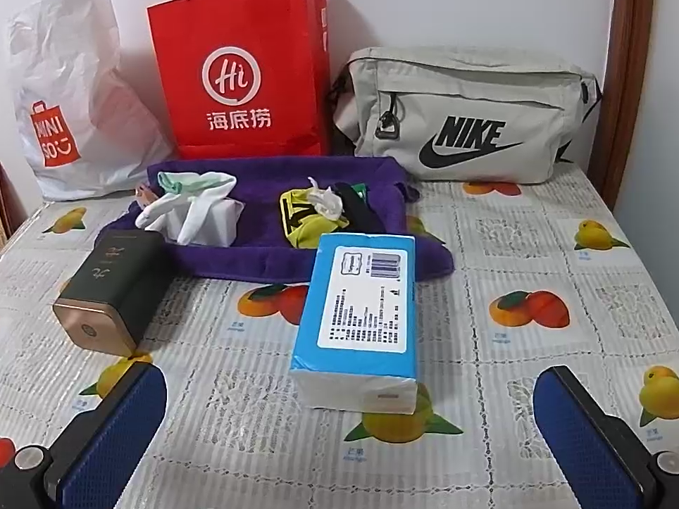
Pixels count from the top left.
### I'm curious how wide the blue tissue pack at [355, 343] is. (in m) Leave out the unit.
0.087

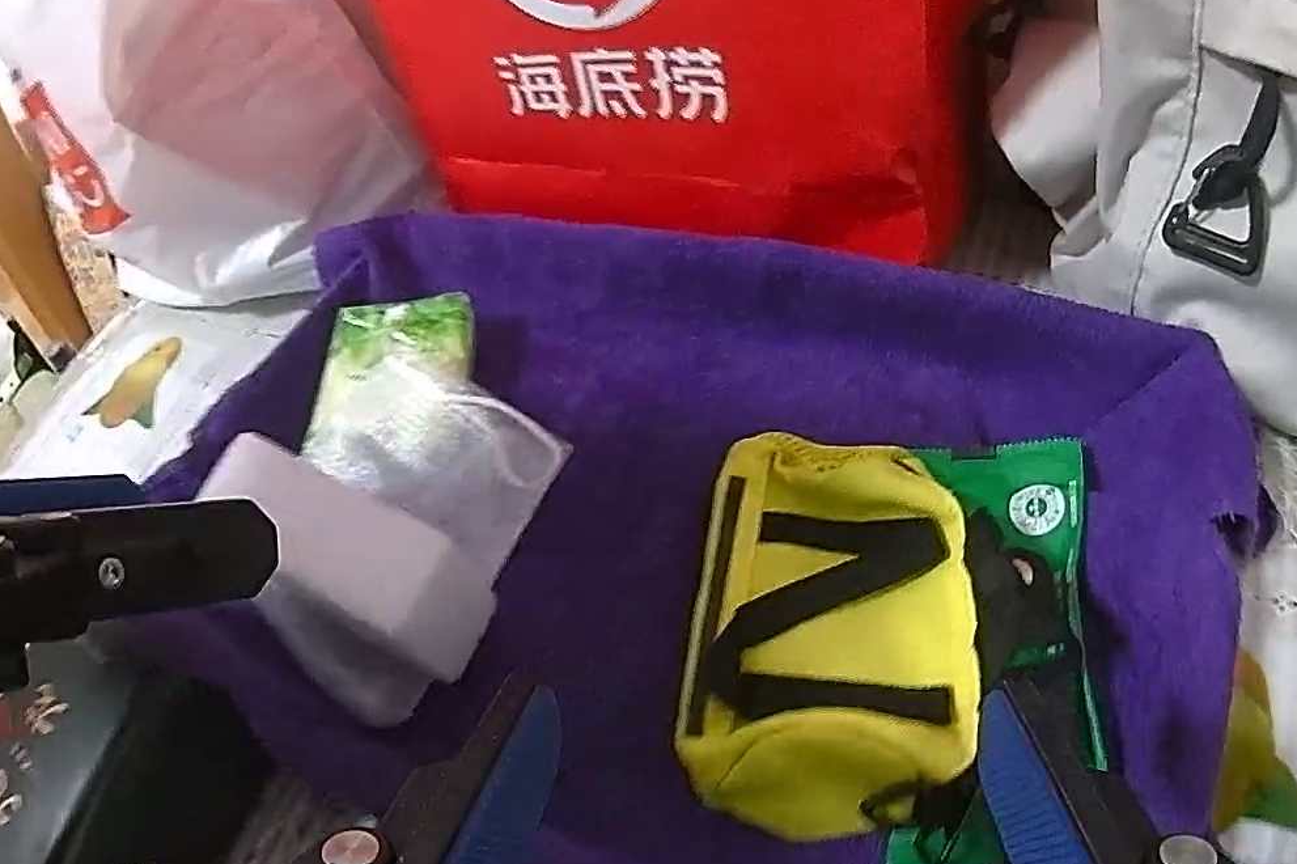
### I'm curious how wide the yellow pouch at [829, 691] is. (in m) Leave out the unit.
0.071

